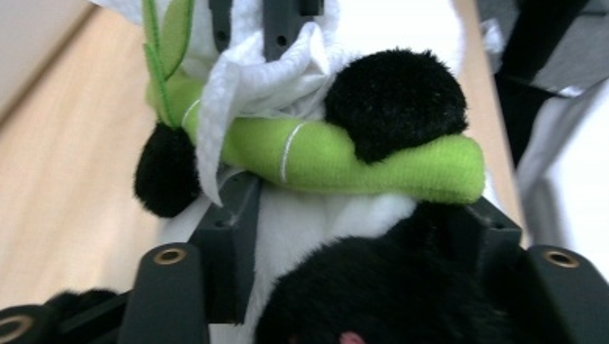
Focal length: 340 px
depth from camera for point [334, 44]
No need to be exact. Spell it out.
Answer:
one hundred two millimetres
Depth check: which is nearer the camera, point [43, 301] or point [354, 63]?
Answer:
point [354, 63]
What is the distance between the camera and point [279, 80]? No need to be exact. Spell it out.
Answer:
ninety-two millimetres
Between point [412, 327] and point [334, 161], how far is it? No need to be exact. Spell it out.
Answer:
forty-five millimetres
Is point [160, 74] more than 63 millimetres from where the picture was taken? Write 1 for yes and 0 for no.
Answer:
1
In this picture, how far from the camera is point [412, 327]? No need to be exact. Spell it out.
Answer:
fifty-nine millimetres
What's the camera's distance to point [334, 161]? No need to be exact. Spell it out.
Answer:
ninety-one millimetres
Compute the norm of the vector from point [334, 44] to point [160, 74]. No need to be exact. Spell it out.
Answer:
fifty-four millimetres
